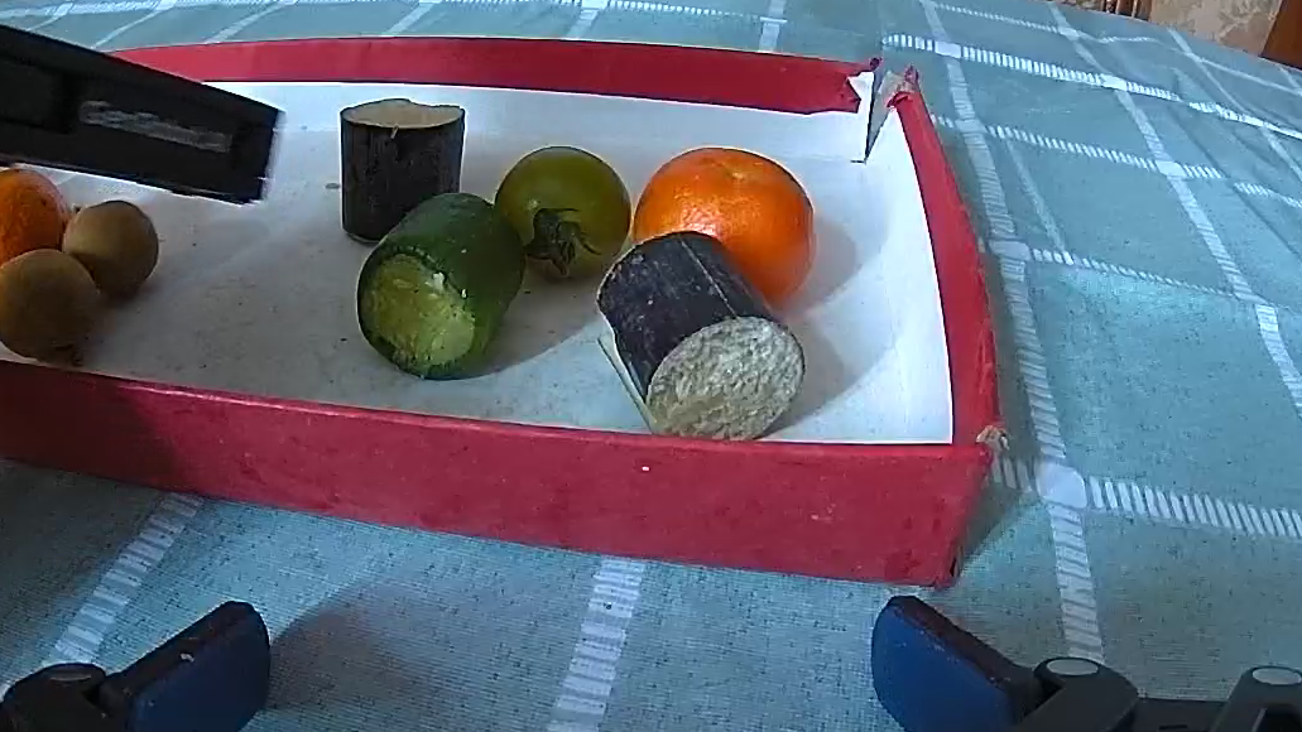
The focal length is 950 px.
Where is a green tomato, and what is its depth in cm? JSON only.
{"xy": [563, 198], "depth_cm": 22.9}
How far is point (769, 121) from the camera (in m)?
0.30
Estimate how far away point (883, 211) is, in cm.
27.2
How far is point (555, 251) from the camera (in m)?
0.23
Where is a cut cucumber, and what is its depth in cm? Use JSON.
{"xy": [437, 290], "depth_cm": 20.1}
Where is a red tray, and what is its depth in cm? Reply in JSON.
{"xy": [879, 513], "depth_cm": 15.3}
